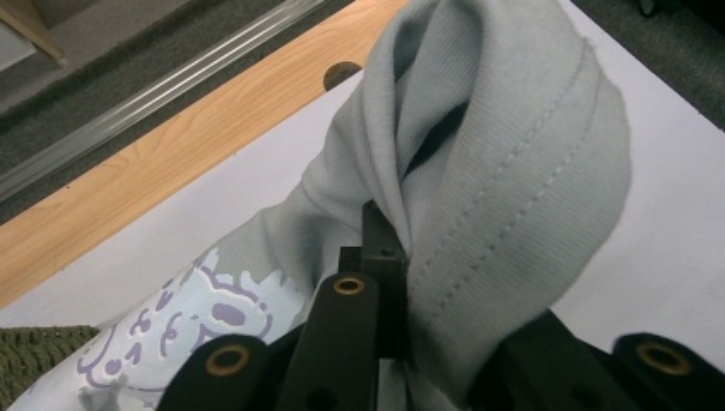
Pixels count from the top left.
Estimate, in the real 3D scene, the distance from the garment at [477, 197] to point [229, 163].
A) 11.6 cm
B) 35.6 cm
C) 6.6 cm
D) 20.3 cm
B
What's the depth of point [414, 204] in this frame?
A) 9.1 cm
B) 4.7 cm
A
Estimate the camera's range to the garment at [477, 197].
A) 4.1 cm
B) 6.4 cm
B
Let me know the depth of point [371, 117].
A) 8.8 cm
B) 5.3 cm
A
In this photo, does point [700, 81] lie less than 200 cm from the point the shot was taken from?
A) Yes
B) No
A
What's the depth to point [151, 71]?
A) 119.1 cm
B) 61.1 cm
A
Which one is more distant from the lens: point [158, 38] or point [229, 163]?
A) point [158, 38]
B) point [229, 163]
A
